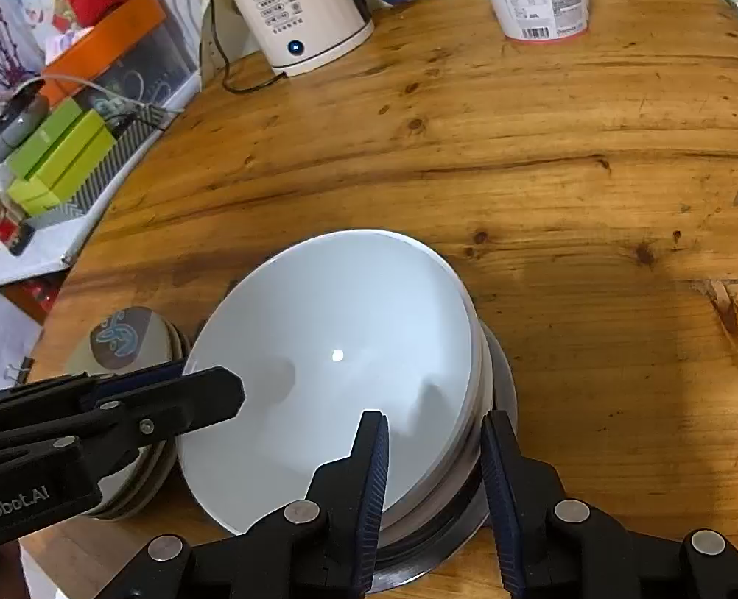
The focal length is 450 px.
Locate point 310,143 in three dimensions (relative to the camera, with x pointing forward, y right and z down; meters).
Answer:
(0.384, -0.054, -0.138)

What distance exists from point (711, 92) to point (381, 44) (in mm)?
367

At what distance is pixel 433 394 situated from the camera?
5.62 inches

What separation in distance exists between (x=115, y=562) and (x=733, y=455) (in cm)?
34.0

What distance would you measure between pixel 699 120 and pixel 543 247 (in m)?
0.157

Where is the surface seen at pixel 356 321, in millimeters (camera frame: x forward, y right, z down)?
(174, -5, 9)

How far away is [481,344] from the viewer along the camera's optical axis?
126 millimetres

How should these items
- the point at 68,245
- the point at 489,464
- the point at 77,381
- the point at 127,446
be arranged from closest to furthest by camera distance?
the point at 489,464 < the point at 127,446 < the point at 77,381 < the point at 68,245

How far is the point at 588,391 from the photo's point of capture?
0.560 feet

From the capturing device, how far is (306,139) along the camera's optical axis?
390mm

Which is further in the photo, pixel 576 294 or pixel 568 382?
pixel 576 294

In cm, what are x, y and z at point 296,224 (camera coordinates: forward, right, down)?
(31.9, -5.3, -5.4)

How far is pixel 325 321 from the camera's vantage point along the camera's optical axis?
0.179 metres

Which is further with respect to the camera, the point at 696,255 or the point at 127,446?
the point at 696,255

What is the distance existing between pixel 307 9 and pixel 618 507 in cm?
54.1

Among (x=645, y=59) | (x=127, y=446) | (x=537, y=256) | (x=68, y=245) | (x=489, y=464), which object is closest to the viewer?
(x=489, y=464)

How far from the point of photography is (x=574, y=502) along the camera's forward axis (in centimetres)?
7.4

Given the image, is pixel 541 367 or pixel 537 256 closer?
pixel 541 367

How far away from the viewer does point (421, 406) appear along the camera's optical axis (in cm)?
14.5

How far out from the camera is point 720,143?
0.208 metres

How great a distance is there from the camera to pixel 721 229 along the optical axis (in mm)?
179

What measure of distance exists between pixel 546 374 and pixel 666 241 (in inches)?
3.79

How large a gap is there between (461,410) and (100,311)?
399 mm
